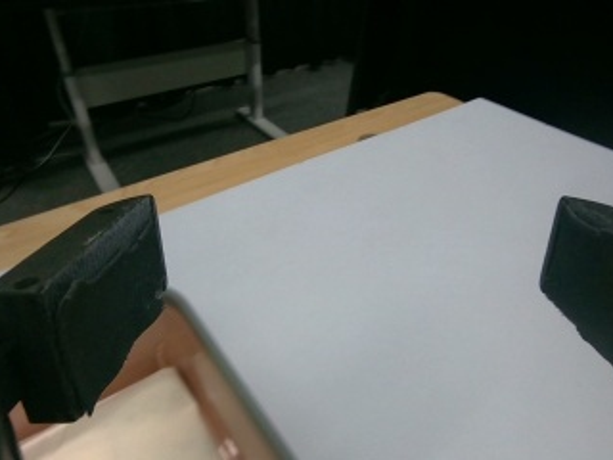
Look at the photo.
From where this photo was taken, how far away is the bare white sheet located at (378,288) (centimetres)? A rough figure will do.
37 centimetres.
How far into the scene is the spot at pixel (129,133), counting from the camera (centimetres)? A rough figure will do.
205 centimetres.
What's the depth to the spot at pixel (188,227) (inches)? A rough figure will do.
17 inches.
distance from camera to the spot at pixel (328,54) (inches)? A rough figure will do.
110 inches.
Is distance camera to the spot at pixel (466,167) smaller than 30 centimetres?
No.
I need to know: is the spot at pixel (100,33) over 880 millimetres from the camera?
Yes.
